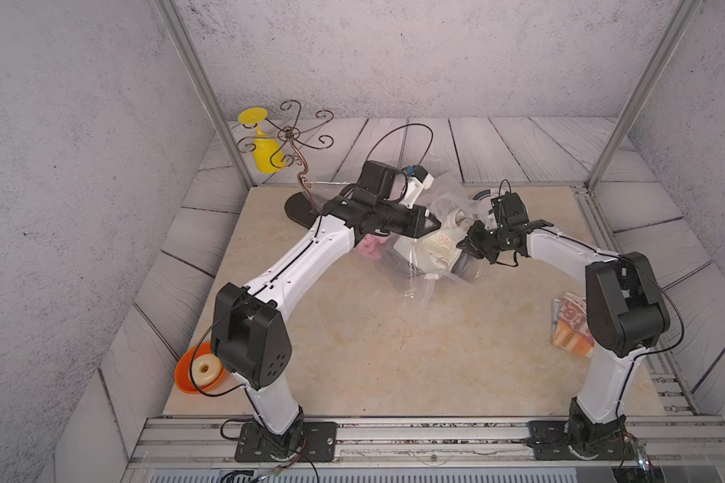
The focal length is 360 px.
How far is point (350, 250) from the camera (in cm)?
59.6
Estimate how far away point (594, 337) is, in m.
0.546
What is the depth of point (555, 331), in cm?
88.3
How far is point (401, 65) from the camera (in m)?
0.960
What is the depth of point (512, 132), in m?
1.121
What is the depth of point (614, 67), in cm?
96.1
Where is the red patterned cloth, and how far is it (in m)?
(570, 331), 0.872 m
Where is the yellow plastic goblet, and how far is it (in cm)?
(269, 156), 85.0 cm
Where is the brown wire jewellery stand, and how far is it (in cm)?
(285, 155), 85.7 cm
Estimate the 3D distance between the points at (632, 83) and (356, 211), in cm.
88.5
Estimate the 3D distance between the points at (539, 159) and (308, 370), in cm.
94.5
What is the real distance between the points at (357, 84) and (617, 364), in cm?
86.8
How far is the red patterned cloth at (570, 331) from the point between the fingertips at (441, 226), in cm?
41.9
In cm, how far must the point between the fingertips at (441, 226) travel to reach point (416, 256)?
9.6
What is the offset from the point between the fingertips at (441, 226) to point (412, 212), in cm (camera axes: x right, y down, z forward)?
-6.5, -3.1, -7.4
